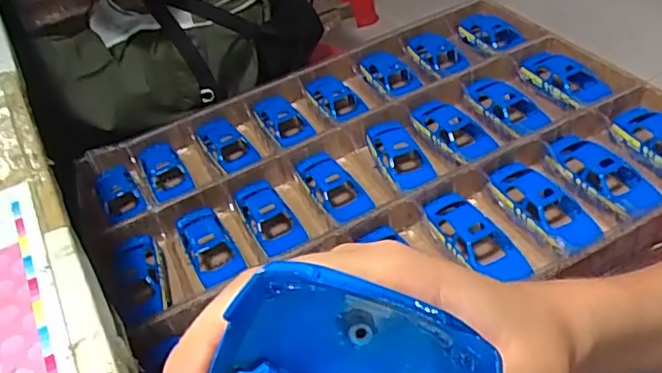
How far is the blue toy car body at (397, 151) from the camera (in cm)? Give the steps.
Opposite edges: (375, 125), (419, 187)
Actual size ~ 8.8 cm
Size in pixels = sqrt((419 - 375)**2 + (187 - 125)**2) = 76 px
Focal length ~ 580 px
Distance = focal length * actual size / size in pixels = 580 * 8.8 / 76 = 67.2 cm
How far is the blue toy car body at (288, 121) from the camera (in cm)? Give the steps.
Opposite edges: (260, 100), (302, 141)
Actual size ~ 7.6 cm
Size in pixels = sqrt((302 - 260)**2 + (141 - 100)**2) = 59 px
Distance = focal length * actual size / size in pixels = 580 * 7.6 / 59 = 74.7 cm
